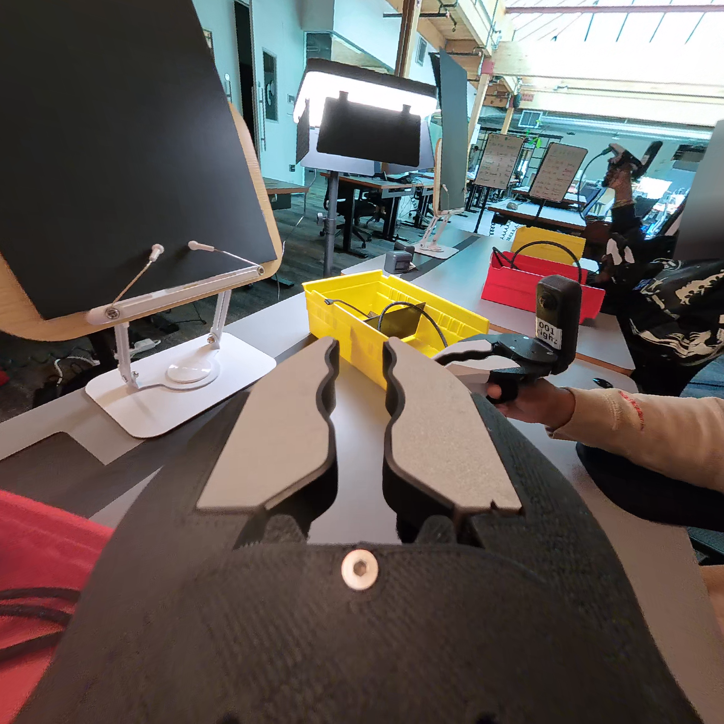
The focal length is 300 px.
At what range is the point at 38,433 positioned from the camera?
0.36 meters

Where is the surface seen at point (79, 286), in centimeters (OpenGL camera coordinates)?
(-26.5, 7.0, -28.5)

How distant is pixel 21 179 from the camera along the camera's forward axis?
0.25 metres

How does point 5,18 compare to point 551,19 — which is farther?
point 551,19

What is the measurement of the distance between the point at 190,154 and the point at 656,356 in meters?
1.22

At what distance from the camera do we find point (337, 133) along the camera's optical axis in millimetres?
471

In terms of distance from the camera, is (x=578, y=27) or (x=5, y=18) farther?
(x=578, y=27)

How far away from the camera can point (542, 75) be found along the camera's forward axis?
4.88 metres

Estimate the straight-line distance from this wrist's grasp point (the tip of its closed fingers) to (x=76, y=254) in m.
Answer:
0.31

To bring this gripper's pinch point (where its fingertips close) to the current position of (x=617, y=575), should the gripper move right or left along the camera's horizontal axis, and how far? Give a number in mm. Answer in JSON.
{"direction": "right", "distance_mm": 45}

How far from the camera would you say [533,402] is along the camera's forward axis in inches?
14.90

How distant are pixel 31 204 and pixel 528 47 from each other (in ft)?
23.89

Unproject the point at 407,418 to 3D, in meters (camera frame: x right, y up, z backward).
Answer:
(0.013, -0.016, -0.085)

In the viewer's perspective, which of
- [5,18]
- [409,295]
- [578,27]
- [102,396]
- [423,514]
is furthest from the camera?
[578,27]

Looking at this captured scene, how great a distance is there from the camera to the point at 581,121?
4955 mm

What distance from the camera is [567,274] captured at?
933mm

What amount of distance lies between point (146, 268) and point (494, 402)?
405mm

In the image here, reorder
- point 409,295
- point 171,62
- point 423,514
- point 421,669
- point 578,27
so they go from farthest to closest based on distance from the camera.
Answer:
point 578,27
point 409,295
point 171,62
point 423,514
point 421,669

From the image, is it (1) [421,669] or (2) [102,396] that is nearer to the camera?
(1) [421,669]

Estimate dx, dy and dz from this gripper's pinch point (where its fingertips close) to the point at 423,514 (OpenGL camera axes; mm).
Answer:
(14, -44, 74)

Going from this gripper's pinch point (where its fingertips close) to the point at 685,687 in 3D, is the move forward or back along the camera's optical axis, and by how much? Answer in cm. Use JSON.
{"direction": "forward", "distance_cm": 10.4}

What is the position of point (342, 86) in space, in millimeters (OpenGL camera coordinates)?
(-28, 402, -443)

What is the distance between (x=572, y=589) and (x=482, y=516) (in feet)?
0.06

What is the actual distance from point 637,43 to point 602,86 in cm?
49.5

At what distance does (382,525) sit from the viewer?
324mm

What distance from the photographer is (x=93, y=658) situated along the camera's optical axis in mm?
43

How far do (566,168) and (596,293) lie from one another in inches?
75.50
